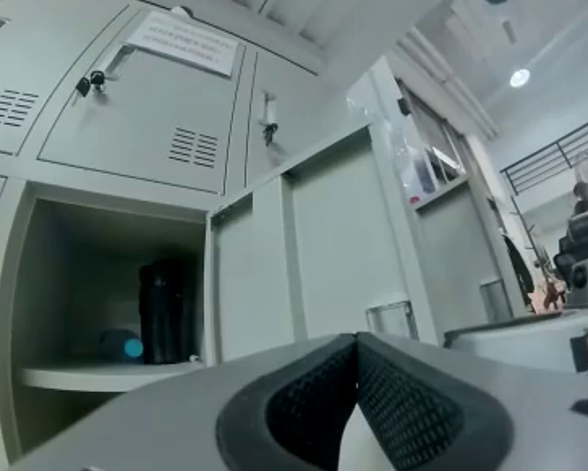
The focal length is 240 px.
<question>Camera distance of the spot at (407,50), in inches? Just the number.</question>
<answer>119.5</answer>
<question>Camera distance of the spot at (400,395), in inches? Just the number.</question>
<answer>2.8</answer>
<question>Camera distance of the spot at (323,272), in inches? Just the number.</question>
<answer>8.1</answer>
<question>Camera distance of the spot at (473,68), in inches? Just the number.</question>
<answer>126.1</answer>
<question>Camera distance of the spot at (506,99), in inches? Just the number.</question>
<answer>145.1</answer>
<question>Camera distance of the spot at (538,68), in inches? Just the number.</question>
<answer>107.2</answer>
